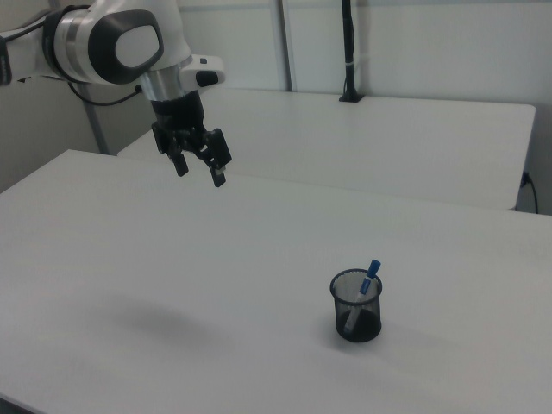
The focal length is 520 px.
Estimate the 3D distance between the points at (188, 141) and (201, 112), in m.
0.051
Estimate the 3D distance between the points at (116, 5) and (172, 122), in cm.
19.3
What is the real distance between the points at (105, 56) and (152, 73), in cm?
10.4
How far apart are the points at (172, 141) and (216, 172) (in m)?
0.091
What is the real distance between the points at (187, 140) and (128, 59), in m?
0.191
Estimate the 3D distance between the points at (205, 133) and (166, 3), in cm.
19.9
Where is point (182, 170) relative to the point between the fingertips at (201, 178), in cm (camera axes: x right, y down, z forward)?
-3.7, -1.5, 1.9
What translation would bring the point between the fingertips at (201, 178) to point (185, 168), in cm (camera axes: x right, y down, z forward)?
-3.3, -1.8, 2.3
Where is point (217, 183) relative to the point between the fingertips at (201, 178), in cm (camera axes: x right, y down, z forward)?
3.3, 1.1, -3.8
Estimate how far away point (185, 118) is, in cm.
81.0
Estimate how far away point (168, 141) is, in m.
0.925
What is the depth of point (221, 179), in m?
0.872
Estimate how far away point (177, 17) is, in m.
0.746
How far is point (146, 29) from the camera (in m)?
0.688
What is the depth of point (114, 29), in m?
0.658
